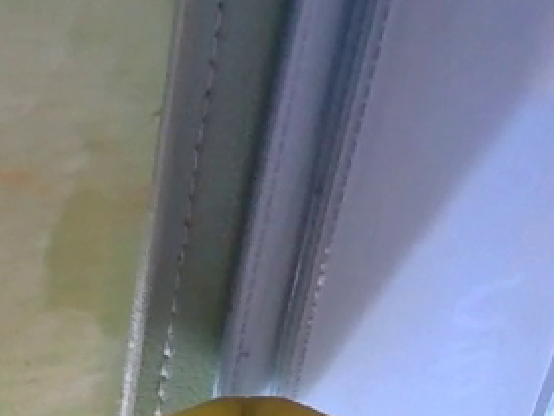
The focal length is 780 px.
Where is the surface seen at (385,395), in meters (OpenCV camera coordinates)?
(0.015, 0.026, 0.110)

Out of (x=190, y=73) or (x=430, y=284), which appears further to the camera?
(x=430, y=284)

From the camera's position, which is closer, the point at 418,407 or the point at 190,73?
the point at 190,73

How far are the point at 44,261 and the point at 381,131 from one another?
41mm

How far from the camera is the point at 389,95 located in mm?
87

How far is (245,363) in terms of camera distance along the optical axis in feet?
0.326

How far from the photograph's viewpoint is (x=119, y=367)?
98mm

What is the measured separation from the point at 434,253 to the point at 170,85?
1.62 inches

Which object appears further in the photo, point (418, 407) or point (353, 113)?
point (418, 407)

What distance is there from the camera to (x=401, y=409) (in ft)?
0.371

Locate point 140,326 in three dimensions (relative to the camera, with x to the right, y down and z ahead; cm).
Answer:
(-1.7, 1.4, 9.6)

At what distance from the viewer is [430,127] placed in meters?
0.091

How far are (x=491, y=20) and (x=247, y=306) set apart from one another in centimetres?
4.4

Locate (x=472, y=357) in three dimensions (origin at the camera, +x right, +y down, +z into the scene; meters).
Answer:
(0.028, 0.022, 0.115)

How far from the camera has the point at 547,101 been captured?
9.8cm

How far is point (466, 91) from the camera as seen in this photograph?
91 mm

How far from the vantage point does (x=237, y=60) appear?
0.084 meters

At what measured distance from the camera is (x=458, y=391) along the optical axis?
11.8cm
